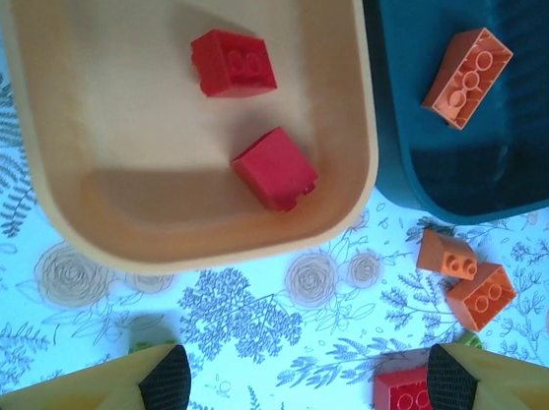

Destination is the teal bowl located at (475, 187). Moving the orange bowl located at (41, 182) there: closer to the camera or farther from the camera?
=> farther
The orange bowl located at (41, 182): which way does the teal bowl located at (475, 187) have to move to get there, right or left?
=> left
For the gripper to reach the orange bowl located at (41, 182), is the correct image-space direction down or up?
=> up
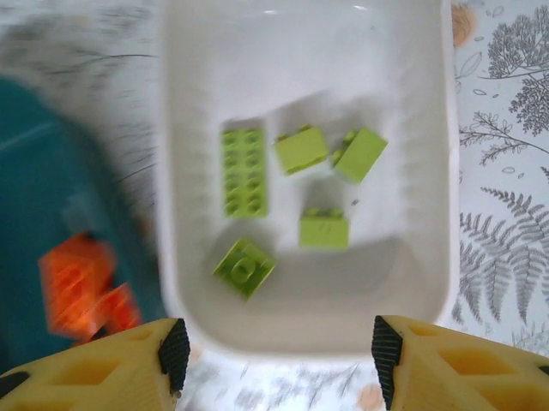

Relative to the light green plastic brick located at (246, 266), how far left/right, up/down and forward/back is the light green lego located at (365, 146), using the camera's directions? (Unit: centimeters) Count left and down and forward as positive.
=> (-7.7, -8.0, -2.1)
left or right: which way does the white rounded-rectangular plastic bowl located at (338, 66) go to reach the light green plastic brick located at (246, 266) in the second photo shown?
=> left
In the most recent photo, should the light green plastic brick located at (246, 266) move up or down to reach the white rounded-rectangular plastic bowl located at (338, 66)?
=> up
